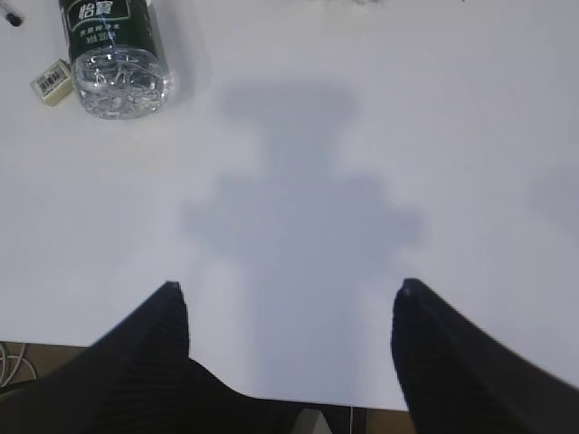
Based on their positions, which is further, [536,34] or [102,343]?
[536,34]

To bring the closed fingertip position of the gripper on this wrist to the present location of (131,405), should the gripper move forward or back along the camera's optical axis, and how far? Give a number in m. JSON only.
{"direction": "back", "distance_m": 0.039}

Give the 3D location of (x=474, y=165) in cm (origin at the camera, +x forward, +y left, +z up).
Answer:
(30.0, -12.3, 2.3)

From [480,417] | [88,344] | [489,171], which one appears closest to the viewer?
[480,417]

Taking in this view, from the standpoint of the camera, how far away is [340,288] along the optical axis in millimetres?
303

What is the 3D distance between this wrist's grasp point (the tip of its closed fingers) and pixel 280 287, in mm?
192

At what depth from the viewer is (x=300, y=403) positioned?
0.301 meters

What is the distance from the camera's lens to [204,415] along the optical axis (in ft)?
1.008

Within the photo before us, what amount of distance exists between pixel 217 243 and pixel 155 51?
0.146 metres

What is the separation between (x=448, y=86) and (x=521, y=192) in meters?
0.087

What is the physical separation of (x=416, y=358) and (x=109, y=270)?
28.5cm

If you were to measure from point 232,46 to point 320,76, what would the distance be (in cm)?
7.4

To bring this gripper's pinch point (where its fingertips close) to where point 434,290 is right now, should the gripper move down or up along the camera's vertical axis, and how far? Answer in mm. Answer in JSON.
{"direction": "down", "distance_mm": 34}

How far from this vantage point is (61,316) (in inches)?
13.16

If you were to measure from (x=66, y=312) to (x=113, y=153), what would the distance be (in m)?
0.125

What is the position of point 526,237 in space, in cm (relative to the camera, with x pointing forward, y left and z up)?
(28.8, -15.1, -2.4)

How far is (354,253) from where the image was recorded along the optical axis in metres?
0.305

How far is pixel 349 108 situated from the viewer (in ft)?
1.052

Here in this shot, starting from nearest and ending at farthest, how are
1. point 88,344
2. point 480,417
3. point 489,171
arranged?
1. point 480,417
2. point 489,171
3. point 88,344

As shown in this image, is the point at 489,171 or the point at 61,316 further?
the point at 61,316

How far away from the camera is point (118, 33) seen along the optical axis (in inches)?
11.81

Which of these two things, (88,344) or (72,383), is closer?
(72,383)

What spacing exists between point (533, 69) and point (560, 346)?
181mm

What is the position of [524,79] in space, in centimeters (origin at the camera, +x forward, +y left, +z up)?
(30.3, -15.8, 8.2)

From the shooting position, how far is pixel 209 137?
0.336 metres

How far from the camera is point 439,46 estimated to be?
0.316 metres

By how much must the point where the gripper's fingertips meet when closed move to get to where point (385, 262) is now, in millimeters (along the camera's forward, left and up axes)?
(179, -65, -17)
